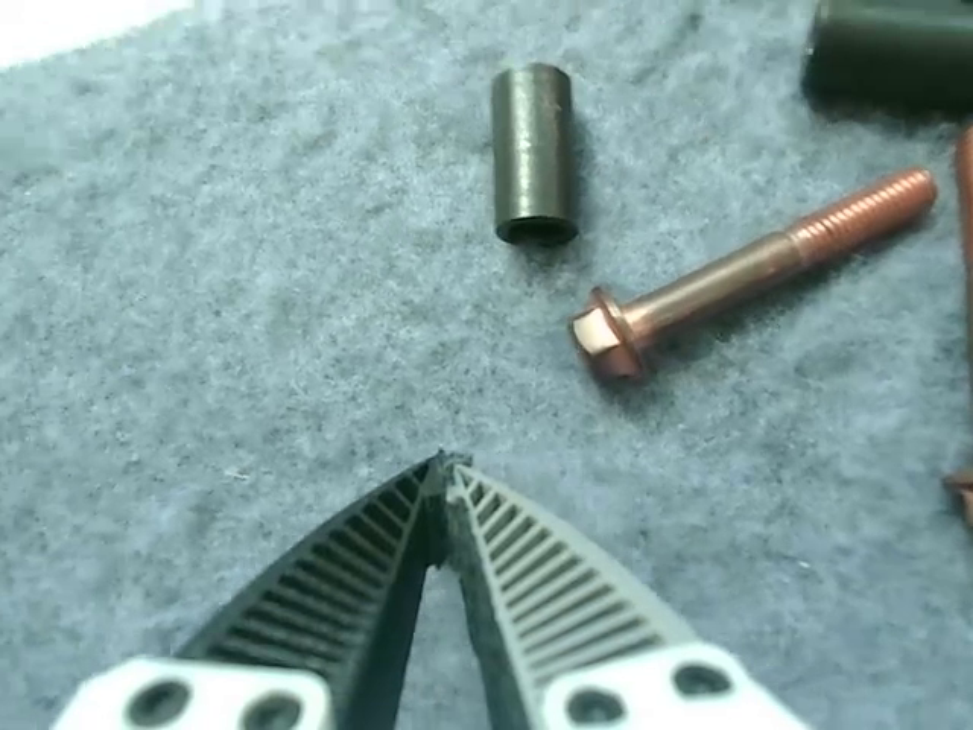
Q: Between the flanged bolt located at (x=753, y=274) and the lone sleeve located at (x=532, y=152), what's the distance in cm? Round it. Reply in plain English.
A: It's about 5 centimetres.
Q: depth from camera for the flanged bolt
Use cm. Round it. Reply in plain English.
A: The camera is 13 centimetres from the flanged bolt.
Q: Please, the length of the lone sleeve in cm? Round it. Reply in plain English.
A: Roughly 4 centimetres at its longest.
